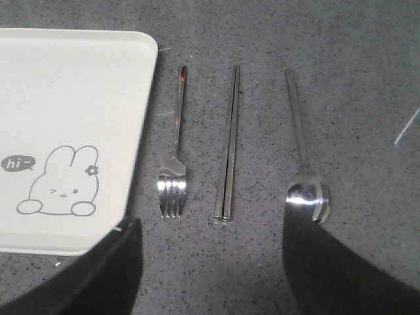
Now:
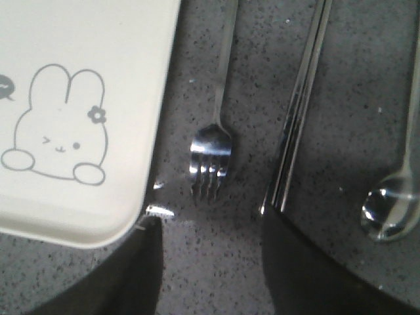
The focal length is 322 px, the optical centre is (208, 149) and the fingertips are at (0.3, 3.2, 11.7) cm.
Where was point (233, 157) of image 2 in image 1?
[190, 184]
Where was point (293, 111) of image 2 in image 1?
[225, 150]
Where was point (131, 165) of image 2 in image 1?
[114, 198]
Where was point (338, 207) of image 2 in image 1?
[272, 207]
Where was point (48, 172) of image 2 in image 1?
[52, 212]
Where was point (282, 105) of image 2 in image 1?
[219, 150]
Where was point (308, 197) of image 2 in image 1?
[248, 203]
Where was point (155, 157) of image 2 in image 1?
[133, 192]
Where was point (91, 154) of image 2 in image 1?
[86, 195]
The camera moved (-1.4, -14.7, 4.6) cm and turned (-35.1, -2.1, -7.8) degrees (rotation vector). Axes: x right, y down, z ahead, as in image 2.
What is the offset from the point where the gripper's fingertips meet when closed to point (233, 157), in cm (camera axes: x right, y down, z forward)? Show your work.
Same point in image 1: (190, 184)
Lens distortion: small
Corrected for the turn = (190, 184) rotated by (35.1, 2.1, 7.8) degrees = (210, -30)
Shift in y = -30 - 157 = -187 px
Pixels from centre = -30 - 149 = -179 px
Depth = (focal length · move down - pixels from centre · move ahead) / shift = (322 · (-14.7) - (-179) · 4.6) / (-187) = (-4733.4 - (-823.4)) / (-187) = -3910 / (-187) = 20.9 cm
Right of the camera = (x - centre x) · depth / focal length = (233 - 208) · 20.9 / 322 = 1.6 cm
Down from the camera = (y - centre y) · depth / focal length = (157 - 149) · 20.9 / 322 = 0.5 cm
From the fingertips = (right, down, depth) - fingertips = (1.6, 0.5, 20.9) - (0.3, 3.2, 11.7) = (1.3, -2.7, 9.2) cm
Between the fingers? no
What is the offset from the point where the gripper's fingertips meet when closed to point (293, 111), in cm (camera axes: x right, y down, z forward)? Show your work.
Same point in image 1: (225, 150)
Lens distortion: small
Corrected for the turn = (225, 150) rotated by (35.1, 2.1, 7.8) degrees = (258, -71)
Shift in y = -71 - 111 = -182 px
Pixels from centre = -71 - 149 = -220 px
Depth = (focal length · move down - pixels from centre · move ahead) / shift = (322 · (-14.7) - (-220) · 4.6) / (-182) = (-4733.4 - (-1012)) / (-182) = -3721.4 / (-182) = 20.4 cm
Right of the camera = (x - centre x) · depth / focal length = (293 - 208) · 20.4 / 322 = 5.4 cm
Down from the camera = (y - centre y) · depth / focal length = (111 - 149) · 20.4 / 322 = -2.4 cm
From the fingertips = (right, down, depth) - fingertips = (5.4, -2.4, 20.4) - (0.3, 3.2, 11.7) = (5.1, -5.6, 8.7) cm
Between the fingers? no
